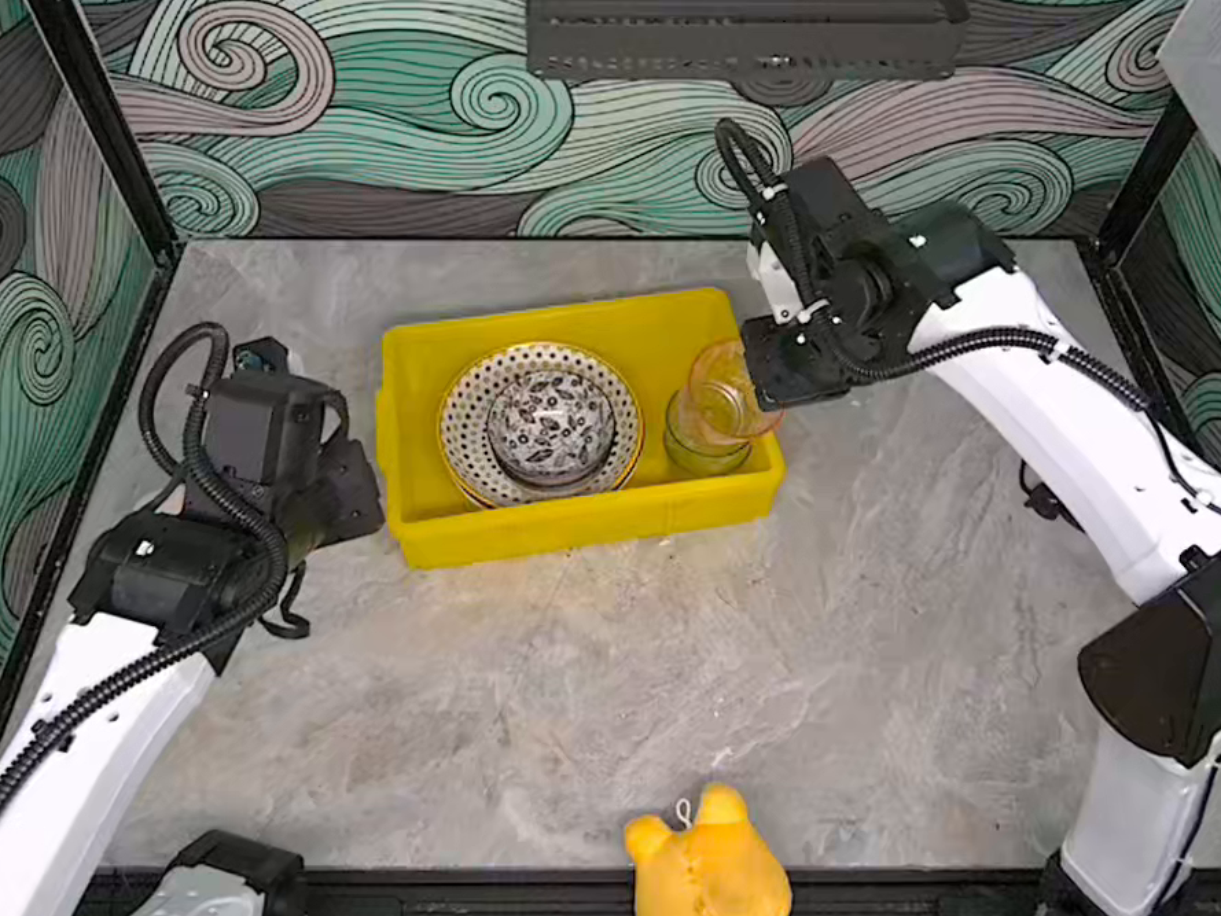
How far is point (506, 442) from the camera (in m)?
0.938
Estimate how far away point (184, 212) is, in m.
1.241
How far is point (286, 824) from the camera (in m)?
0.811
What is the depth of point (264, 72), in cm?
110.2
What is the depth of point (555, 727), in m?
0.861
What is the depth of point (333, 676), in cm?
89.0
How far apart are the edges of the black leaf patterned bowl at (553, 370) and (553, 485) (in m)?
0.109
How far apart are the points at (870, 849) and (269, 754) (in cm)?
50.2
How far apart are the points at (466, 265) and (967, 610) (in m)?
0.671
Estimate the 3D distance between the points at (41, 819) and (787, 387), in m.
0.506
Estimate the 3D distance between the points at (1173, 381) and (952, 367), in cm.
76.9
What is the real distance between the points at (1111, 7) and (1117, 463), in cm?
73.3
